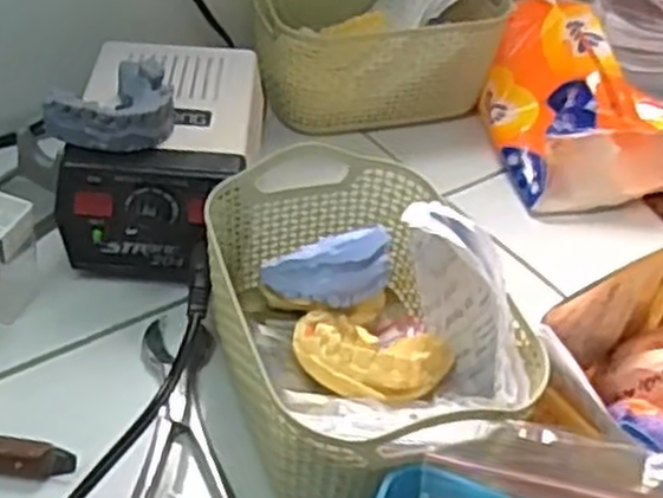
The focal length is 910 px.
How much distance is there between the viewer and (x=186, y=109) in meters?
0.487

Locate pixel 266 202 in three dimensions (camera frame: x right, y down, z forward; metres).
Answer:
(-0.034, -0.024, 0.469)

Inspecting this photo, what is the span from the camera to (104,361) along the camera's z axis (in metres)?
0.494

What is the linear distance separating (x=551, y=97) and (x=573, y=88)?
0.022 m

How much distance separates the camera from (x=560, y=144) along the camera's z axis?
0.573m

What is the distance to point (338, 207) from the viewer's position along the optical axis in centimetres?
48.9

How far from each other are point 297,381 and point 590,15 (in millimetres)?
340

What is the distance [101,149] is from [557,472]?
10.16 inches

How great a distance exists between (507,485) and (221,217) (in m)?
0.188

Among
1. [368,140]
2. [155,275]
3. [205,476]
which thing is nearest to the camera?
[205,476]

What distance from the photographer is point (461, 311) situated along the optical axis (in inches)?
17.26

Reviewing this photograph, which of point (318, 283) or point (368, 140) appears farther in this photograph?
point (368, 140)

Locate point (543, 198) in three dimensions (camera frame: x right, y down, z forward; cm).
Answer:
(12.8, -3.2, 58.0)

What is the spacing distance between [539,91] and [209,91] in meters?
0.237

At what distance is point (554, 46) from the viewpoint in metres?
0.622

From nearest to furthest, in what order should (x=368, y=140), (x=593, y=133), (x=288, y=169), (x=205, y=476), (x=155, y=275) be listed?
(x=205, y=476) → (x=288, y=169) → (x=155, y=275) → (x=593, y=133) → (x=368, y=140)

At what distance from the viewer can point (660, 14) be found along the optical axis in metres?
0.611

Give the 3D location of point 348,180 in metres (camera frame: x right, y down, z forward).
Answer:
(0.008, -0.036, 0.482)

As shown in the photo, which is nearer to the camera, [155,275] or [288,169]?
[288,169]

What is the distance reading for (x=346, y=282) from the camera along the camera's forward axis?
17.61 inches

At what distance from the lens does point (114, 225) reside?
1.557 ft

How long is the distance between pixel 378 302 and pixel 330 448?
13.3 cm

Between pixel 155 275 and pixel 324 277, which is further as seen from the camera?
pixel 155 275
